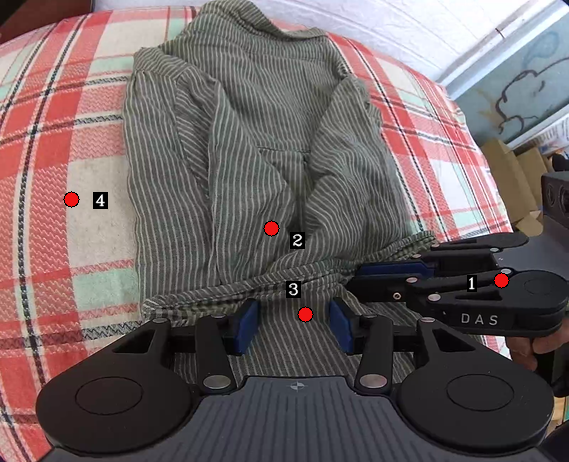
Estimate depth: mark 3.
Approx. 5.9 in
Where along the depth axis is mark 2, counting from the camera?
Approx. 6.2 in
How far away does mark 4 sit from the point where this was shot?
Approx. 5.0 in
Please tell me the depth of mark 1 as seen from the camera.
Approx. 4.5 in
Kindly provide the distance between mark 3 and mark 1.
Approx. 4.6 in
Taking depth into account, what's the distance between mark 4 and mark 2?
Approx. 5.4 in
